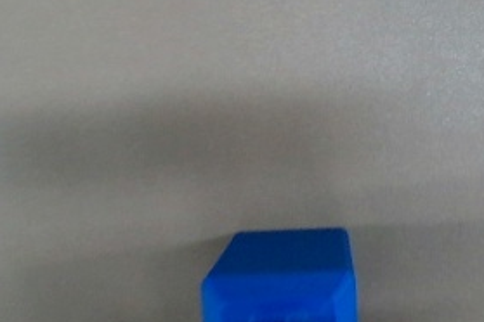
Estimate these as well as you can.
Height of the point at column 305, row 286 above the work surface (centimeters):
7.3
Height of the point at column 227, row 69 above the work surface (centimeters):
0.0
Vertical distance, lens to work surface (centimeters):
25.5
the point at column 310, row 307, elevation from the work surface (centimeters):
7.4
